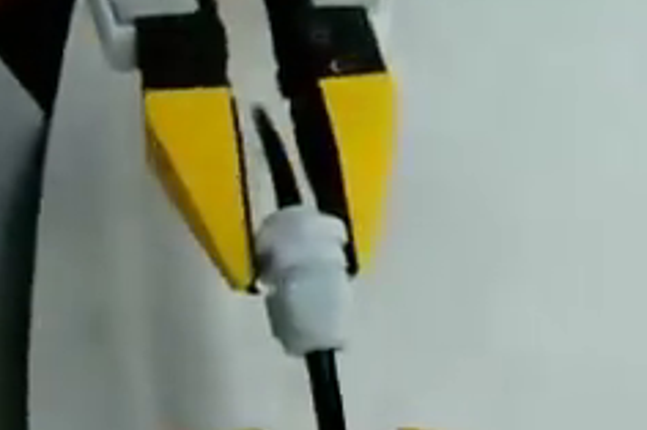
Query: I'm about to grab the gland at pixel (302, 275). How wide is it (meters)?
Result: 0.019
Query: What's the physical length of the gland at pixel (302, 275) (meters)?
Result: 0.032
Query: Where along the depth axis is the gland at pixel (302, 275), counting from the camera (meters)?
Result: 0.120
